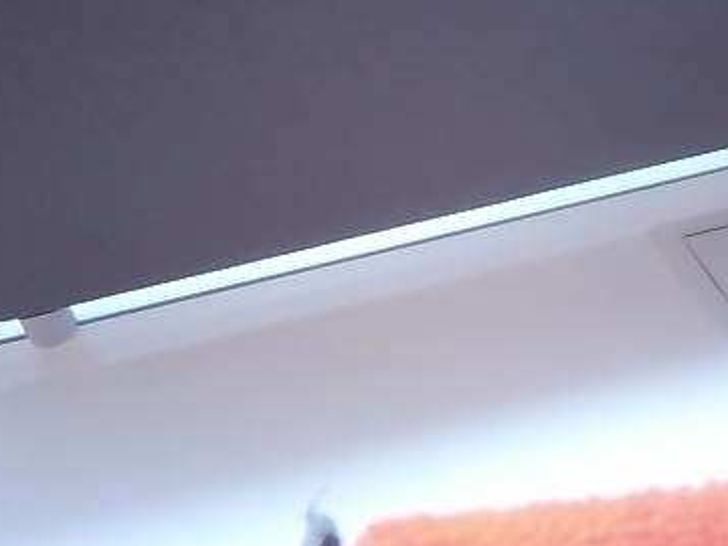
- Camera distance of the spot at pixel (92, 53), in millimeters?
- 372 millimeters
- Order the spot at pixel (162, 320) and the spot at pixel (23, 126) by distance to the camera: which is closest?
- the spot at pixel (23, 126)
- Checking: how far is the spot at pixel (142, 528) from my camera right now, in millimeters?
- 383 millimeters
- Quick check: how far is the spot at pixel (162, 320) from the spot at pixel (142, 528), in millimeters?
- 121 millimeters
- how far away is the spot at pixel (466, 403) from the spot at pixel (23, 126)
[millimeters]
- 219 millimeters
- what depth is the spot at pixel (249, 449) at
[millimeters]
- 403 millimeters
